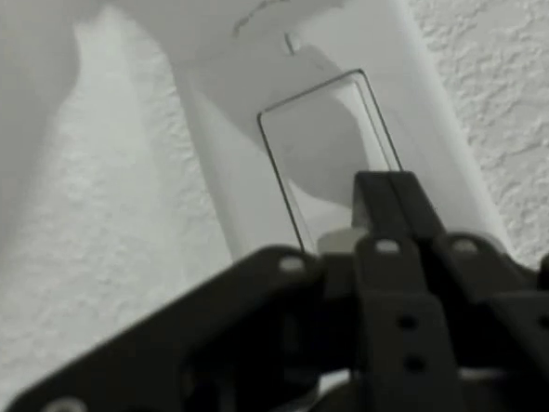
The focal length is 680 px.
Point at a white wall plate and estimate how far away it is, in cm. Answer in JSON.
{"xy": [441, 113], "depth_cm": 18.7}
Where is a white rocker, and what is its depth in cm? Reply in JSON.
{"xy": [310, 150], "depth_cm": 19.6}
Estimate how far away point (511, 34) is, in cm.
18.4
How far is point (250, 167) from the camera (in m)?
0.202
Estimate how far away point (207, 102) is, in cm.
21.1
